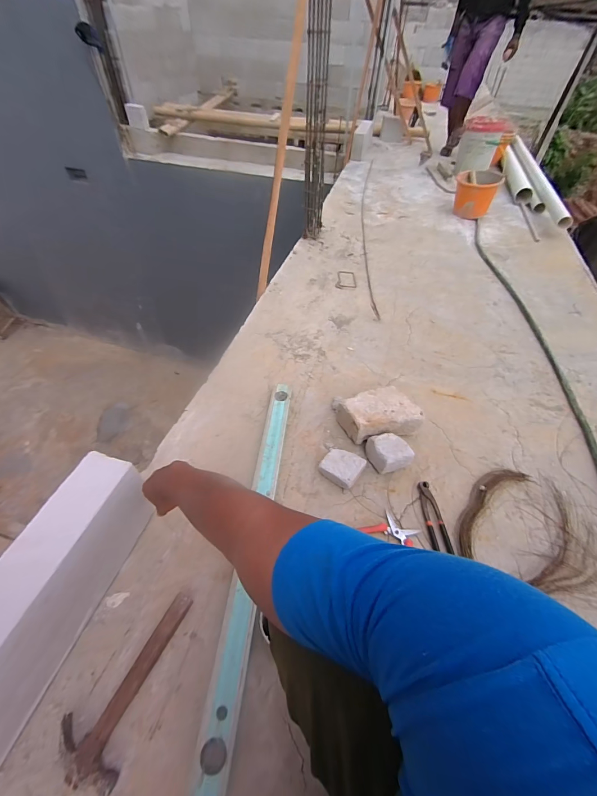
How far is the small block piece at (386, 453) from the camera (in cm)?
89.3
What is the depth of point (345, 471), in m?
0.850
